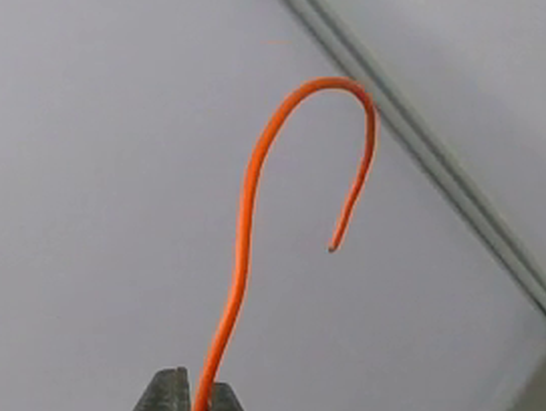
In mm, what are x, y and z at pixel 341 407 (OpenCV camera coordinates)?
(82, 245, 943)

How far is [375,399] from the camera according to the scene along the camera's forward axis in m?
0.965

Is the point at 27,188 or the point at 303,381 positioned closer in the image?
the point at 27,188

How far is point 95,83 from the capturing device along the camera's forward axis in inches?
32.41

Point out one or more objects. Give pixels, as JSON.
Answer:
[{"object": "orange wire", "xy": [246, 220]}]

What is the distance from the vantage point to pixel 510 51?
792 millimetres

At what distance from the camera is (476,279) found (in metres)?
1.035

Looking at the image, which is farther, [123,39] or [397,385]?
[397,385]

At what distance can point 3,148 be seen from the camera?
30.66 inches

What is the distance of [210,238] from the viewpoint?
0.874 m

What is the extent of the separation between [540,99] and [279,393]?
420mm

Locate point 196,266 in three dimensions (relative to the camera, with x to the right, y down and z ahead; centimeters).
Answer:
(-8.5, 6.8, 86.6)

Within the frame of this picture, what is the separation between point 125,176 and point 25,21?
18.3 cm

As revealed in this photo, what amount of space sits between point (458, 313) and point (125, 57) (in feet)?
1.709

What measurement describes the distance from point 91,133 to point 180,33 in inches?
5.81

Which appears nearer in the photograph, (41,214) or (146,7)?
(41,214)

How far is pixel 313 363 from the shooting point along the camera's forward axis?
3.042ft

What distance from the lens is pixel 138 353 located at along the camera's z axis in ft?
2.732
